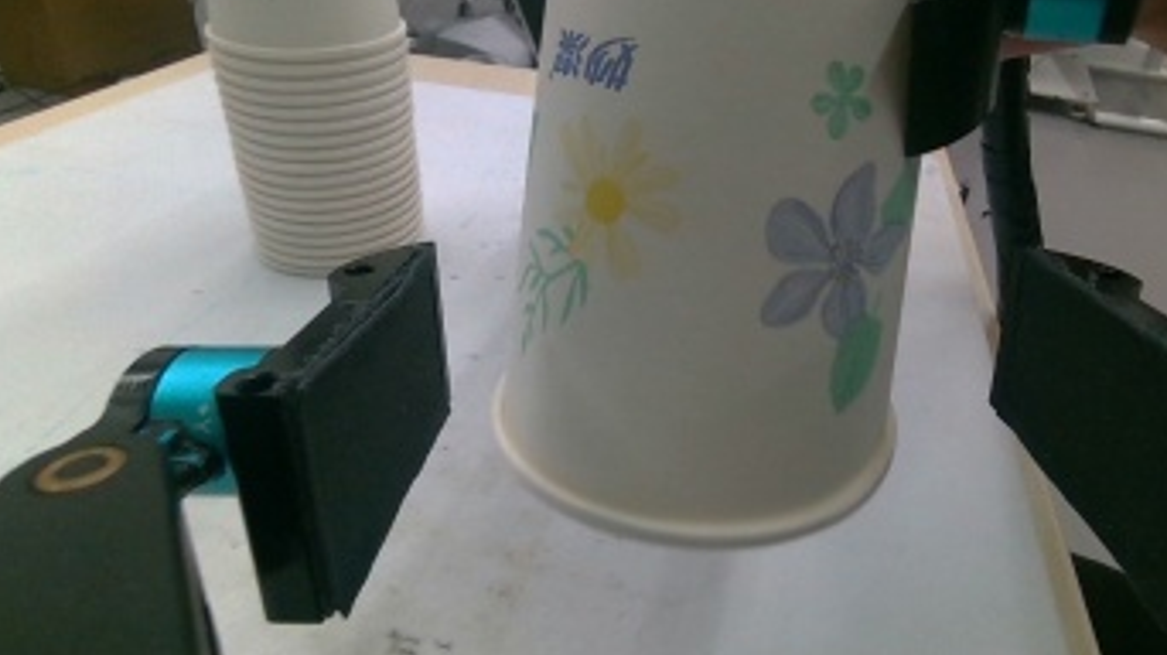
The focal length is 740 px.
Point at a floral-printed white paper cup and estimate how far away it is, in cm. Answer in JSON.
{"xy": [697, 424], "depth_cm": 9.5}
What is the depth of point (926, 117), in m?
0.091
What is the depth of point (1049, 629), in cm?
19.5
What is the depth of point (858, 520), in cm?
22.2
